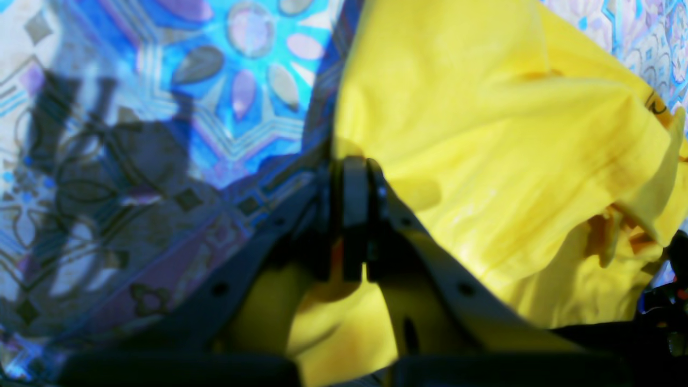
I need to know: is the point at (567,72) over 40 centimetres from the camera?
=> no
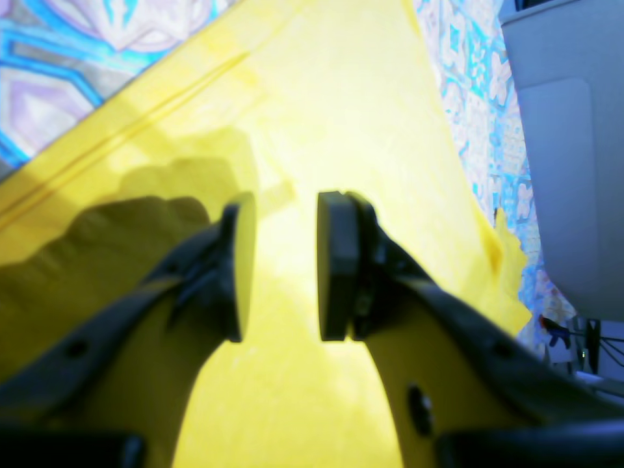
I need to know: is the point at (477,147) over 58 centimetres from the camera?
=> no
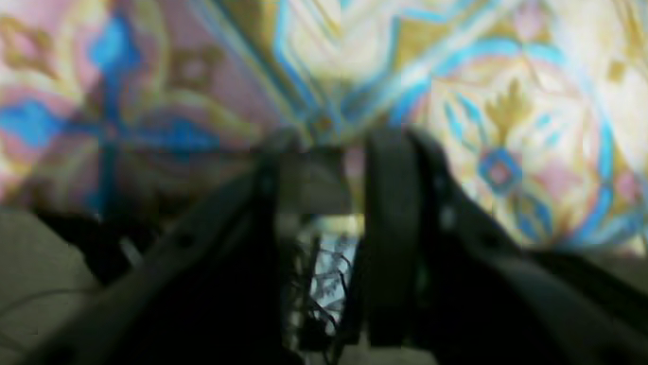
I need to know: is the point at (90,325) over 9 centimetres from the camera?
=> no
